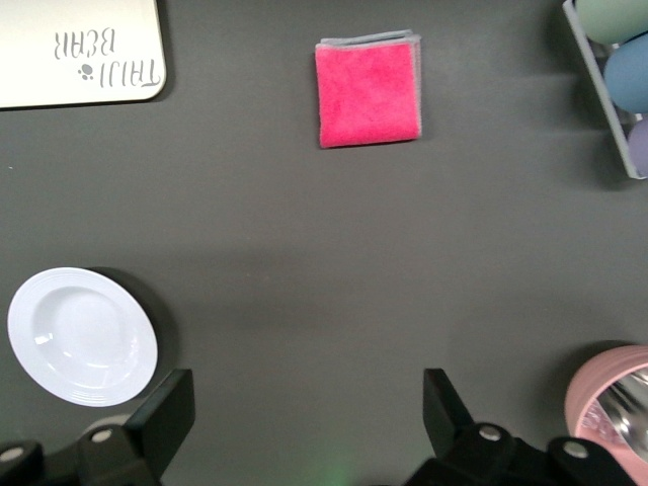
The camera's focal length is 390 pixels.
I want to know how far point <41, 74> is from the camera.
I'd say 495 mm.

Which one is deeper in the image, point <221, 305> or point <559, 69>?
Point <221, 305>, I'd say.

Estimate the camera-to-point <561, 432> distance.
It's roughly 565 mm from the lens.

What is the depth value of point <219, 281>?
Point <219, 281> sits about 551 mm away.

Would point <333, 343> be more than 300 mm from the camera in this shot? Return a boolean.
true

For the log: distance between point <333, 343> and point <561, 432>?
That's roughly 357 mm.

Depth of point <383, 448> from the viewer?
Roughly 595 mm.

